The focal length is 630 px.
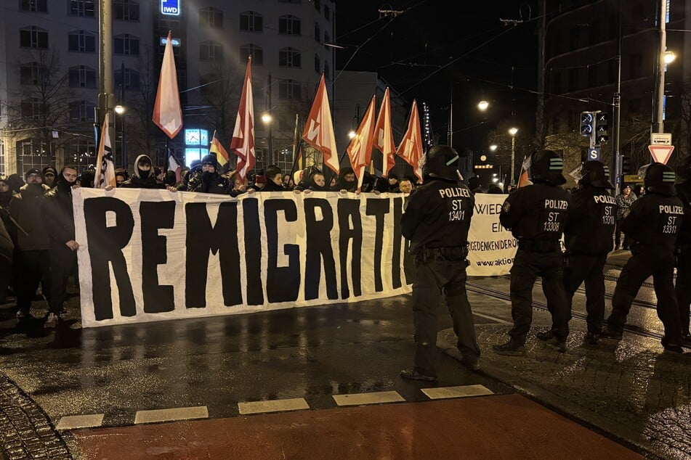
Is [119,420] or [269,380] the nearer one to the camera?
[119,420]

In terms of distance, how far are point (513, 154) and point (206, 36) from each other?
26.4m

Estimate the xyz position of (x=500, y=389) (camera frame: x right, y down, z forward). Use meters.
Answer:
(1.24, 1.28, 5.04)

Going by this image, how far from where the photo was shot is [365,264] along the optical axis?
9109mm

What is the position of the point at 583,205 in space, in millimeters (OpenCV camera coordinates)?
(2406, -246, 6367)

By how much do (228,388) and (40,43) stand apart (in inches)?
1948

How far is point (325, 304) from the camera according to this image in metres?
8.60

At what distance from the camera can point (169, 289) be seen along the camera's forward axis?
7.59 m

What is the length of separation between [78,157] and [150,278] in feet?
144

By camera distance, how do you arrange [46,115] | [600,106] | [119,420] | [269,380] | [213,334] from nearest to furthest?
1. [119,420]
2. [269,380]
3. [213,334]
4. [46,115]
5. [600,106]

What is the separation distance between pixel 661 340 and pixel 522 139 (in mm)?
42897

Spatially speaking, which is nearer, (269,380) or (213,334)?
(269,380)

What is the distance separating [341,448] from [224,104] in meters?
44.6

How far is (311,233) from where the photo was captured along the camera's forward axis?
28.0ft

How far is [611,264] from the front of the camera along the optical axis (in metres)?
14.3

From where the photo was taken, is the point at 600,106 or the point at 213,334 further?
the point at 600,106

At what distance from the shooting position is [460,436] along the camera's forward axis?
13.3 ft

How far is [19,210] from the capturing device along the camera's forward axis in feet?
25.7

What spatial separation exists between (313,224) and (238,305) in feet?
4.91

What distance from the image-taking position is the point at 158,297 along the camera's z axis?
7.51 m

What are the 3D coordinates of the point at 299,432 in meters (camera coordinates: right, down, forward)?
(-0.30, 1.32, 4.10)

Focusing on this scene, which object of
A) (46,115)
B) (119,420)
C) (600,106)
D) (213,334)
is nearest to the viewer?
(119,420)

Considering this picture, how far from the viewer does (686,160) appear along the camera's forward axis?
6.82 metres
